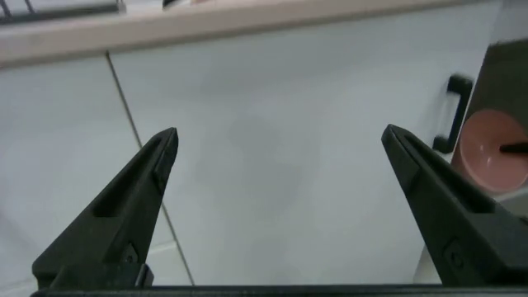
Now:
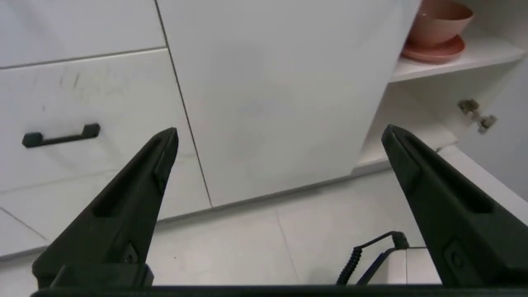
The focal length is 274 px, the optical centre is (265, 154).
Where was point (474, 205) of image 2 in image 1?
on the gripper
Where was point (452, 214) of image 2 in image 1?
on the gripper
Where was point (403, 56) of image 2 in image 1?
hidden
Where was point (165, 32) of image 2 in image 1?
[171, 226]
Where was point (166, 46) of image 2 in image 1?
[172, 239]
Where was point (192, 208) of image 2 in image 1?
out of view
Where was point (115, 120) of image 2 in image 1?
out of view
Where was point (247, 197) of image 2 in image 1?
out of view
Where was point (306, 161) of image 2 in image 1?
out of view
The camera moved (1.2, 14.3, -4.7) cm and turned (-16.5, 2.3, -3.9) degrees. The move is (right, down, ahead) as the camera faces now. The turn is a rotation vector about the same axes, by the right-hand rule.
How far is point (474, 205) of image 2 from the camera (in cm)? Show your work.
In image 1: it moves with the camera, so can't triangulate
Estimated depth ~ 8.6 cm
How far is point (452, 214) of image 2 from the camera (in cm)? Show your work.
In image 1: it moves with the camera, so can't triangulate
Estimated depth ~ 8.5 cm
